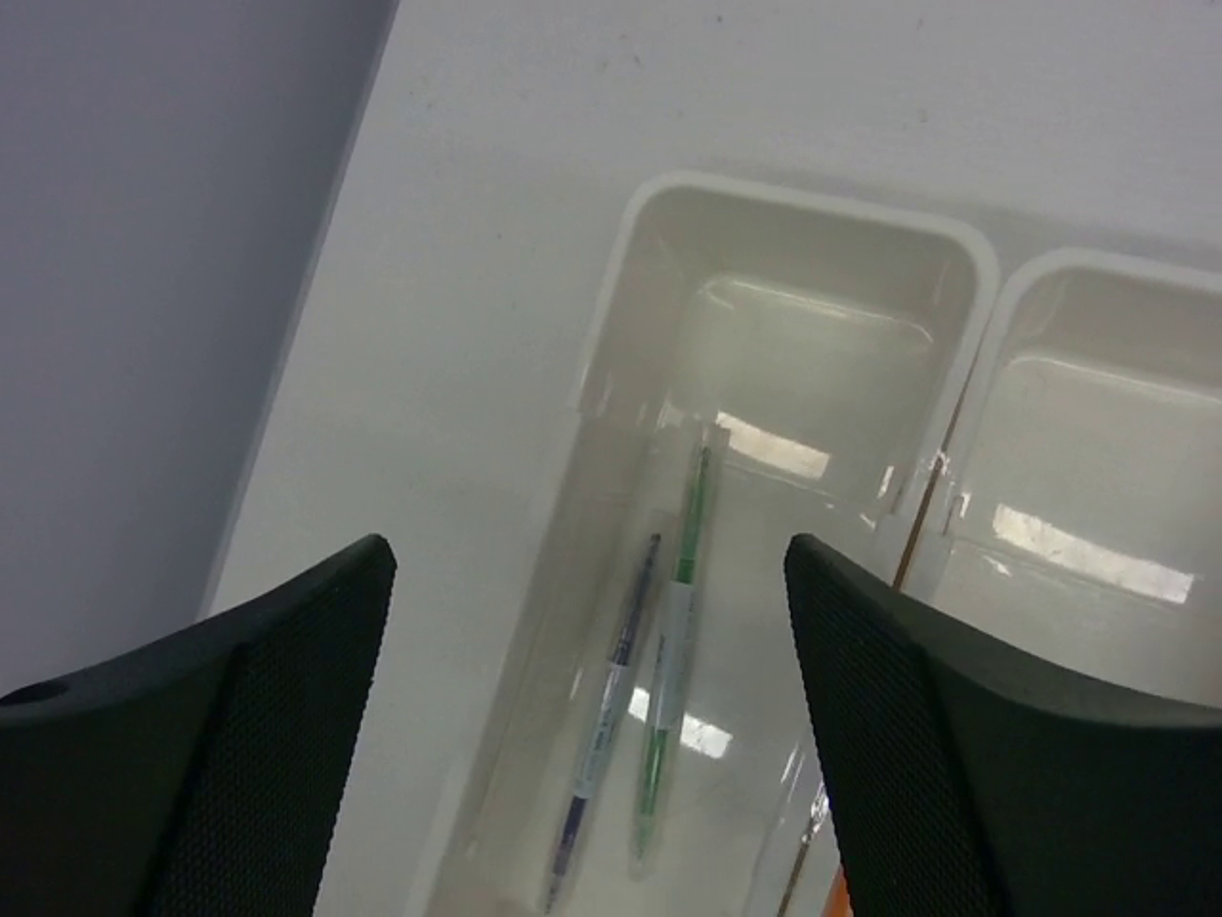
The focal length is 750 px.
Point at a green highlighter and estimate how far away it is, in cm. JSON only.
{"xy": [669, 696], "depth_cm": 25.0}
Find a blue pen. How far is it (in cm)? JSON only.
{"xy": [617, 686], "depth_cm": 25.4}
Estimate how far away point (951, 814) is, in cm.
6.9
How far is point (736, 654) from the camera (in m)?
0.246
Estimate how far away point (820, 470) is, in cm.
24.0
